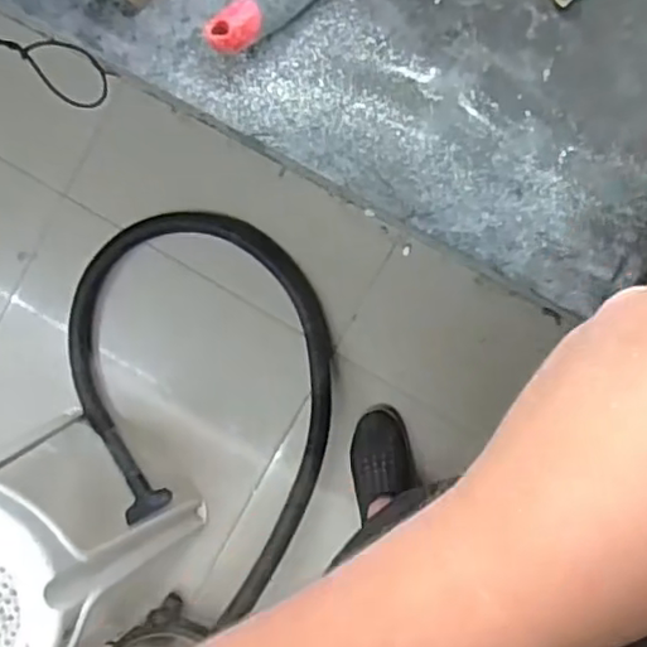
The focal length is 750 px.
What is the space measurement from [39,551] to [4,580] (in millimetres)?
63

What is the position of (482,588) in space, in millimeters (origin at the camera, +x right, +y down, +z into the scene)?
(42, 70, 194)

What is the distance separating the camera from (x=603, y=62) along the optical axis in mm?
603

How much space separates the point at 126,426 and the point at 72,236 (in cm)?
38.8

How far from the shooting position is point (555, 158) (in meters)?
0.611

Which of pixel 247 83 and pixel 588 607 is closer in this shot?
pixel 588 607

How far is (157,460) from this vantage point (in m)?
1.454

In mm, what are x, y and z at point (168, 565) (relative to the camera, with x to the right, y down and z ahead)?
(-287, 451, 1401)

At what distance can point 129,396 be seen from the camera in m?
1.456

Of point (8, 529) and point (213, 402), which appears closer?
point (8, 529)

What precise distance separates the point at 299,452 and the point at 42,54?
774mm

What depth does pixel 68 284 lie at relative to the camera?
1526 millimetres

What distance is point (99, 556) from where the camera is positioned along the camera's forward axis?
111.6 cm

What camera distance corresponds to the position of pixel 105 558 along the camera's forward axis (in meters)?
1.129

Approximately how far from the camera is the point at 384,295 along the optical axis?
4.560 ft

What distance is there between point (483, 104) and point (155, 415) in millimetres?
1008

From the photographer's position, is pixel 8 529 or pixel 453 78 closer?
pixel 453 78

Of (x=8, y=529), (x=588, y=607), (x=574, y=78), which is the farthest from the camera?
(x=8, y=529)

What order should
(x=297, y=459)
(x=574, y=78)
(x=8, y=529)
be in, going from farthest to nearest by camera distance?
(x=297, y=459) → (x=8, y=529) → (x=574, y=78)

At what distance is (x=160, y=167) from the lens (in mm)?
1464

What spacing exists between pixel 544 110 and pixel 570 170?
0.054 meters

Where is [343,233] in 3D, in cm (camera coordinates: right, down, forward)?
(3.9, -16.5, 140.8)

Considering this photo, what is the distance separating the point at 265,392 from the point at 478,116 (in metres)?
0.865
